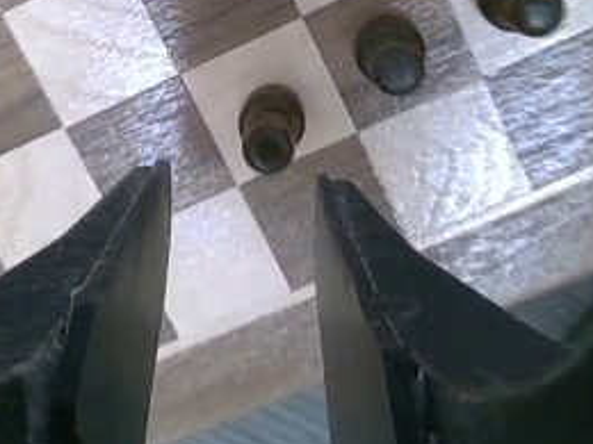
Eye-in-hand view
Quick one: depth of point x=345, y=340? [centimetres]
approx. 10.4 centimetres
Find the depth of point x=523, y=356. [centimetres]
approx. 7.8 centimetres
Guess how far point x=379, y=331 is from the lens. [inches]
approx. 3.4 inches
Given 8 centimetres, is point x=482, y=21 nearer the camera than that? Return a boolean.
false
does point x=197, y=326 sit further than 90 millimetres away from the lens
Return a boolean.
true
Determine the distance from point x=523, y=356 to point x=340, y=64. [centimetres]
approx. 12.9 centimetres
